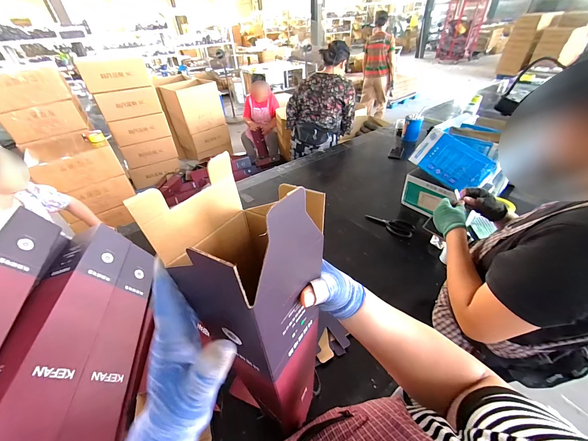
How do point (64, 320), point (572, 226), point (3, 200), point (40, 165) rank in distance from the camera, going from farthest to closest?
point (40, 165) → point (3, 200) → point (64, 320) → point (572, 226)

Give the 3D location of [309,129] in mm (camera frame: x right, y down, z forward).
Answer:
(105, -604, 1666)

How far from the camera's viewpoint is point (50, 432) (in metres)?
0.428

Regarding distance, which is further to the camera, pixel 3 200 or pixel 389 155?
pixel 389 155

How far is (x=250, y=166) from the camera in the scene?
2441mm

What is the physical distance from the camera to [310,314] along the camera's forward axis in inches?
12.43

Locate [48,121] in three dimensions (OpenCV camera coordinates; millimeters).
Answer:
(-1772, -715, 1805)

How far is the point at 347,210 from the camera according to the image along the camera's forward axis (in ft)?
3.869

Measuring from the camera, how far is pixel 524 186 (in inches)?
29.24

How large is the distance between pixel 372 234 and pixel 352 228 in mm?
84

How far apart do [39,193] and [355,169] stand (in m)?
1.624

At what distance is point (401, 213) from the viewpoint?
1154 mm

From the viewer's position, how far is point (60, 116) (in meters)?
1.824

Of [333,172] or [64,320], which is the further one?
[333,172]

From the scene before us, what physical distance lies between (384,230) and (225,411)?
2.666ft

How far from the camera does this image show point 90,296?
571 millimetres

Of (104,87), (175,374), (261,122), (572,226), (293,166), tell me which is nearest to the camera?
(175,374)

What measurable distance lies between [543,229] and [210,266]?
52.8cm

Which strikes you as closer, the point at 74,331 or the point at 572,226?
the point at 572,226

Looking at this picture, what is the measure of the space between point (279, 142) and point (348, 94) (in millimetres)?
1235

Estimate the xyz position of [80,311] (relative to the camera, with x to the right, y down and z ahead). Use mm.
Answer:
(-465, 197, 545)

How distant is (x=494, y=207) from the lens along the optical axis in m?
0.659

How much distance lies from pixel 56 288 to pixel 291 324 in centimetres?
58.3
